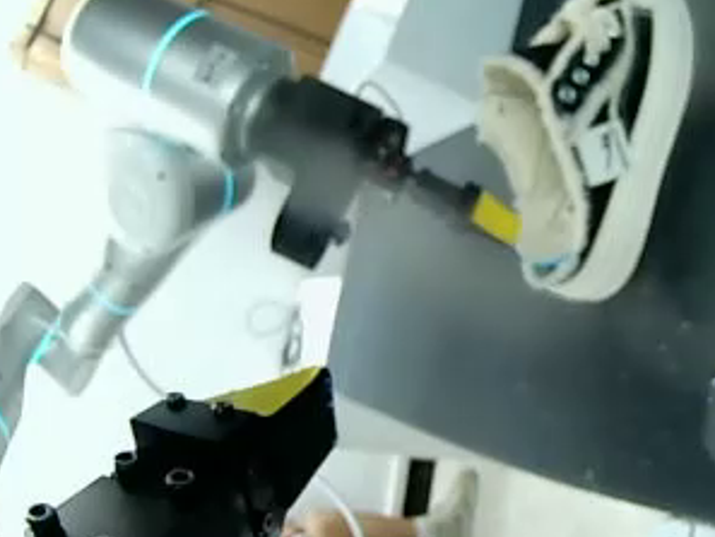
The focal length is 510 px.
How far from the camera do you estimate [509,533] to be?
137.6 centimetres

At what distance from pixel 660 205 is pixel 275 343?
1.511 meters

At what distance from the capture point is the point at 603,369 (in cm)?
30.1

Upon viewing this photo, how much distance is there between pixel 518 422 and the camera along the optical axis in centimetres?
37.0

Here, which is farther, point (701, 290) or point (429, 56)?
point (429, 56)

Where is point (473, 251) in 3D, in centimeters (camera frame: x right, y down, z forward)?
(11.3, -1.7, 49.4)

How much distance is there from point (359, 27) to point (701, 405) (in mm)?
803

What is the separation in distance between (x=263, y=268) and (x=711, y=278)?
152.9 cm

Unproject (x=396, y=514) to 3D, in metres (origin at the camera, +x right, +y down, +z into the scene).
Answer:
(0.082, 0.919, 1.768)

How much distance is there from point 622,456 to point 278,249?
0.823ft

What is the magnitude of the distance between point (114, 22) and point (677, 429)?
1.497 ft

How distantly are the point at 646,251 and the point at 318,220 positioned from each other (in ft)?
0.687

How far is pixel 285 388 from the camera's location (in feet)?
0.351

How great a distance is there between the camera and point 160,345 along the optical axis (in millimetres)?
1567

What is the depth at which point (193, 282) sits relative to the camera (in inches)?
63.33

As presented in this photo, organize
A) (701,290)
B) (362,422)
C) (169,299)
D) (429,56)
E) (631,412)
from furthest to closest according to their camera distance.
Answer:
(169,299) → (362,422) → (429,56) → (631,412) → (701,290)

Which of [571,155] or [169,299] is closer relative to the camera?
[571,155]

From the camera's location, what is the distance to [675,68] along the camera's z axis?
0.263 meters

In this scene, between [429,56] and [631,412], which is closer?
[631,412]

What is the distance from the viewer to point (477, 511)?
1.545 meters

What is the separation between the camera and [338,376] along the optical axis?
782mm

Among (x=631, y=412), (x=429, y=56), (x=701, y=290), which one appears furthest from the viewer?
(x=429, y=56)

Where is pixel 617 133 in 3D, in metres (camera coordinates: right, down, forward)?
(0.153, -0.080, 0.267)
